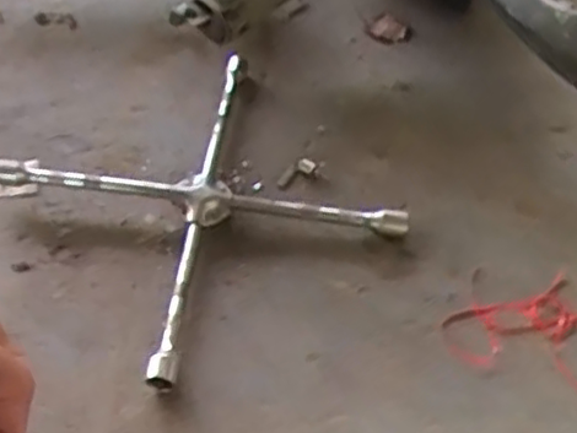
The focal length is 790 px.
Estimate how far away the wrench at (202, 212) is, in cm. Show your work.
Edge pixels: (145, 376), (405, 209)
Actual size across the view ≈ 32.7 cm
Size in pixels = √((405 − 145)² + (376 − 209)²) = 309 px
Depth = focal length × actual size / size in pixels = 790 × 32.7 / 309 = 83.6 cm
